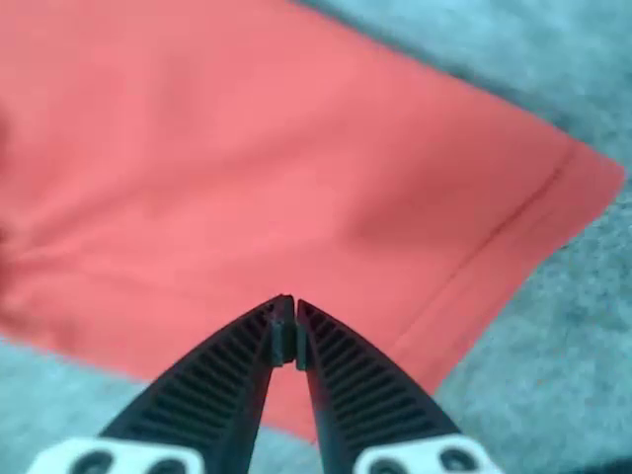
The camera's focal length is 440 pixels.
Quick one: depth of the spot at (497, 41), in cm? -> around 12.8 cm
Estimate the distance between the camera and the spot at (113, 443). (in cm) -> around 7.3 cm
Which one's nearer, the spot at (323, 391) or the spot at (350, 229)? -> the spot at (323, 391)
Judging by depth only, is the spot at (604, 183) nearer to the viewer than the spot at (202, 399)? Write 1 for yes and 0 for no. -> 0
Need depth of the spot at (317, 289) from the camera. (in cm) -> around 16.8 cm
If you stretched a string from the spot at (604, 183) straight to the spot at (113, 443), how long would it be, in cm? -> around 15.3 cm
